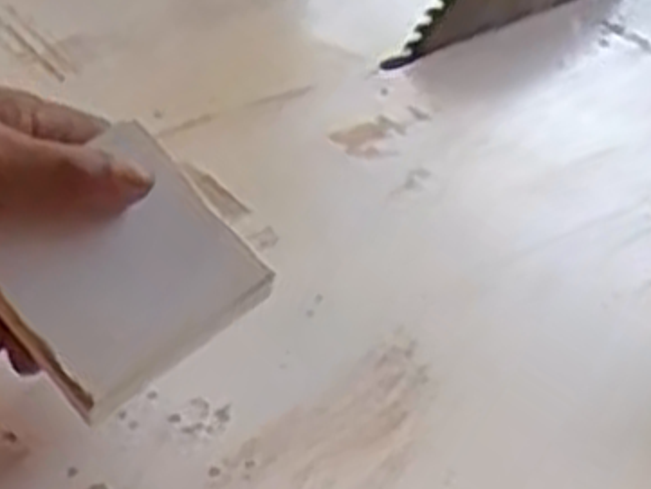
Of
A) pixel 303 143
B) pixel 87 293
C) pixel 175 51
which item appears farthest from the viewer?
pixel 175 51

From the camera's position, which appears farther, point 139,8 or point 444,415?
point 139,8

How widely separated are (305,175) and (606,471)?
20.9 cm

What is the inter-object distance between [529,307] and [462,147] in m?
0.11

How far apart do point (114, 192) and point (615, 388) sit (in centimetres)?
19.3

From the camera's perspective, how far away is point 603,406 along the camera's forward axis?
0.50 m

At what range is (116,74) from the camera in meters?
0.70

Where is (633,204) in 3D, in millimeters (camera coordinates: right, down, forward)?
(126, -16, 586)

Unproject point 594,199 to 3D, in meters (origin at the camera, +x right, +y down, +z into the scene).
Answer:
(0.111, -0.018, 0.590)

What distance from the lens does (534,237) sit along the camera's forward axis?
0.57m

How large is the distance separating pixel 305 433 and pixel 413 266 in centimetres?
10.7

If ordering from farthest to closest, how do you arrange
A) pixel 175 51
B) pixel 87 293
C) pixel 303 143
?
pixel 175 51 > pixel 303 143 > pixel 87 293

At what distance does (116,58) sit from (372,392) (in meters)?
0.29

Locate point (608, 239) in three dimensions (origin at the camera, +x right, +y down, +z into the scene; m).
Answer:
(0.112, -0.002, 0.569)

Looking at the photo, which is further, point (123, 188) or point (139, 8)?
point (139, 8)

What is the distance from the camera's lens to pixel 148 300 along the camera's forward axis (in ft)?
1.52

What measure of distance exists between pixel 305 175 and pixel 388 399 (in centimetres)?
15.2

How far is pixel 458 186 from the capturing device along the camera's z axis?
604mm

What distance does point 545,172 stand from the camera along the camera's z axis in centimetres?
60.8

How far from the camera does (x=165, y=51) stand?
71.7cm

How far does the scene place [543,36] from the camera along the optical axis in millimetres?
695

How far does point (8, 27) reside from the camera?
0.74 metres

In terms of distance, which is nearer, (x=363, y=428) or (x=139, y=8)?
(x=363, y=428)
